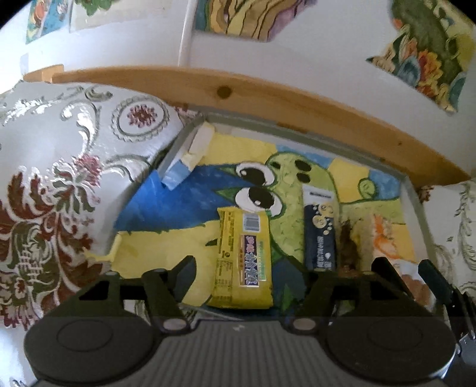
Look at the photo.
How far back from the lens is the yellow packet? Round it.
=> 0.18 m
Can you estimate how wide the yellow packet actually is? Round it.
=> 0.05 m
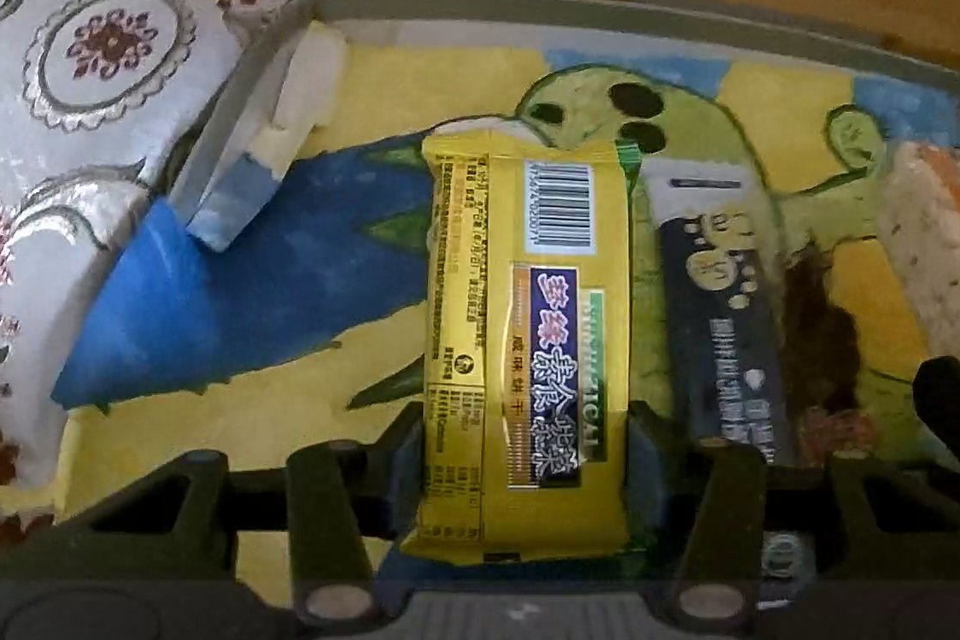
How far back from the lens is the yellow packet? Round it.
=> 0.14 m
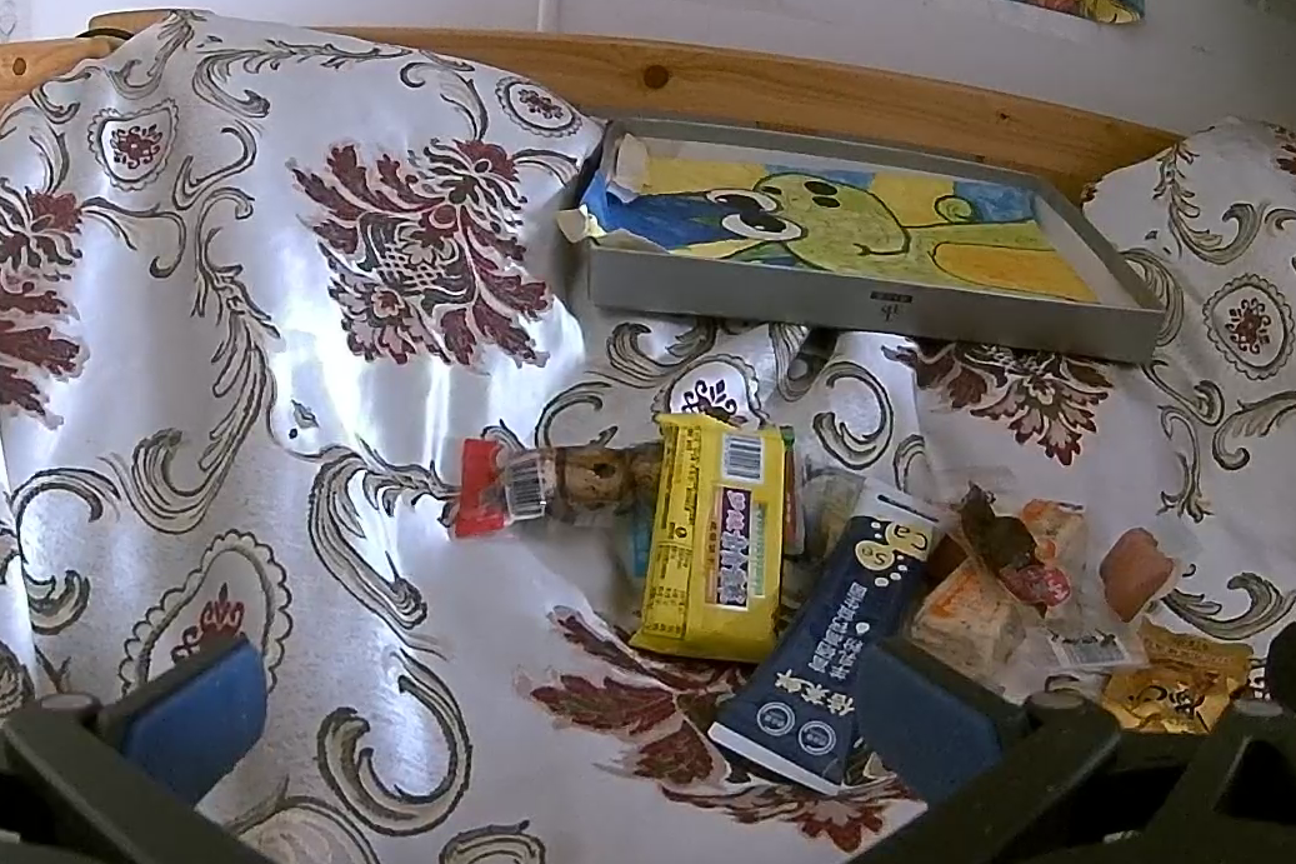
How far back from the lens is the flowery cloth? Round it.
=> 0.35 m
